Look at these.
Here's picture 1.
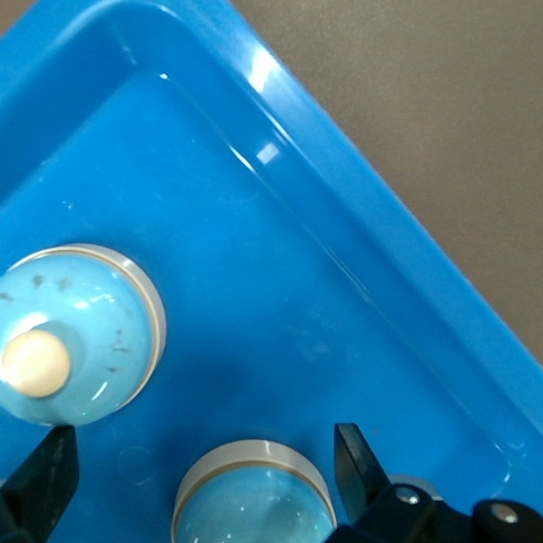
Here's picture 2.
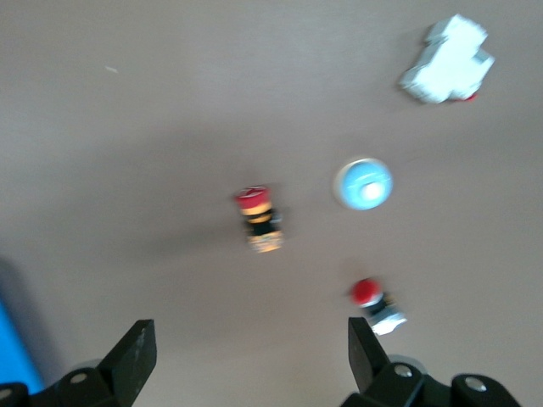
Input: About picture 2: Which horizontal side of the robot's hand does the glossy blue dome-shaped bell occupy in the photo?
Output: right
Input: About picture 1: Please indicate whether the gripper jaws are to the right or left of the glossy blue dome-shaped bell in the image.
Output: right
